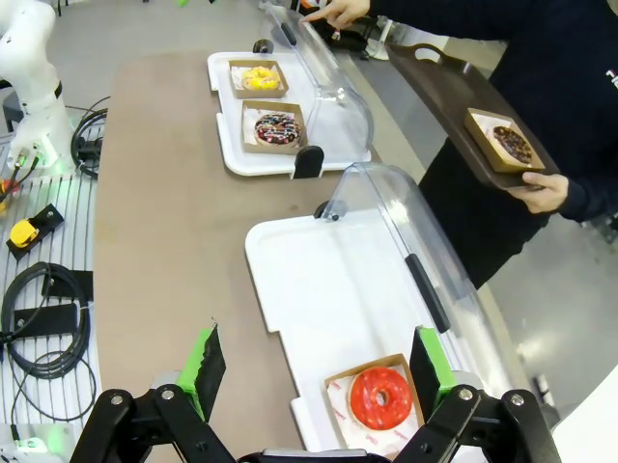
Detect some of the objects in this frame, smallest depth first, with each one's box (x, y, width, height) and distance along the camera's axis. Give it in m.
1. clear plastic cover: [322, 163, 191, 233], 0.448 m
2. red frosted donut: [350, 368, 62, 62], 0.450 m
3. brown cardboard box: [324, 354, 100, 105], 0.484 m
4. white tray: [245, 210, 224, 241], 0.554 m
5. yellow emergency stop button: [10, 219, 29, 29], 0.573 m
6. clear plastic cover: [264, 3, 110, 157], 0.634 m
7. chocolate donut with sprinkles: [255, 113, 45, 33], 0.679 m
8. white tray: [208, 52, 163, 124], 0.700 m
9. brown cardboard box: [240, 100, 67, 55], 0.744 m
10. brown cardboard box: [229, 60, 60, 39], 0.750 m
11. yellow frosted donut: [242, 67, 38, 23], 0.780 m

